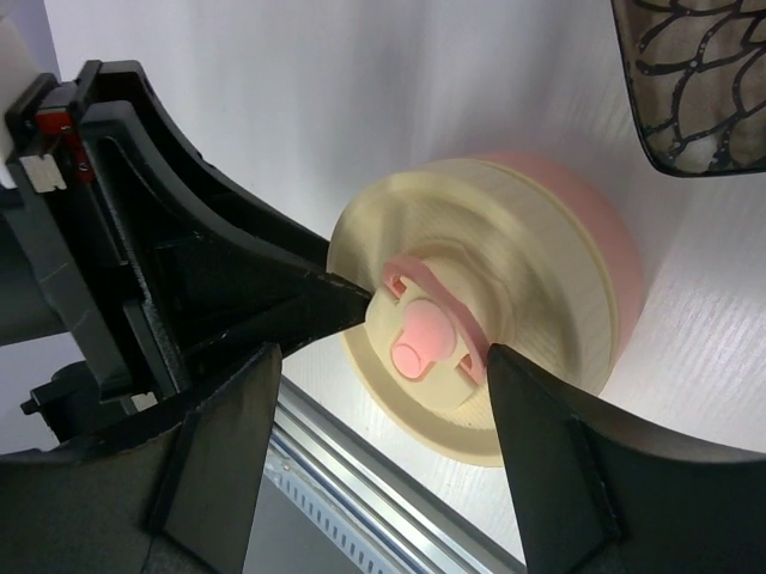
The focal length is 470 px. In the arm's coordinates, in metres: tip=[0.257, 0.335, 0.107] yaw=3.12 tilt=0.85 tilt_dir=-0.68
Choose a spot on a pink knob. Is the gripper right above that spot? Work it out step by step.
Pink knob: at (421, 341)
Spot straight below the gripper: (431, 325)
Offset right in the image ≈ -0.006 m
Offset up in the image ≈ -0.009 m
Image right, in the arm's axes = (cos(yaw), sin(yaw)) = (cos(3.12), sin(3.12)) = (-1.000, 0.022)
Image up, in the arm's axes = (-sin(yaw), cos(yaw)) = (-0.022, -1.000)
Move = offset right × image right + offset up × image up = -0.006 × (-1.000, 0.022) + (-0.009) × (-0.022, -1.000) = (0.006, 0.009) m
Goal = tip + move = (0.257, 0.335) + (0.006, 0.009) = (0.263, 0.344) m
Distance to move = √(0.006² + 0.009²) = 0.011 m
Lined up (within 0.02 m)? 0.011 < 0.02, so yes
